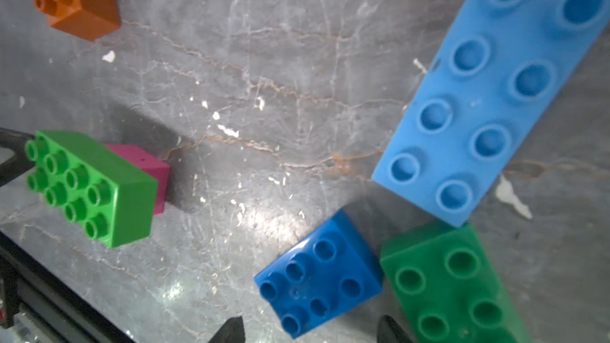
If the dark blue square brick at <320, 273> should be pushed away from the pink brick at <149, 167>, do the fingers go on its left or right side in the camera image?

left

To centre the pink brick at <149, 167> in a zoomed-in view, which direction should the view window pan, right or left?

left

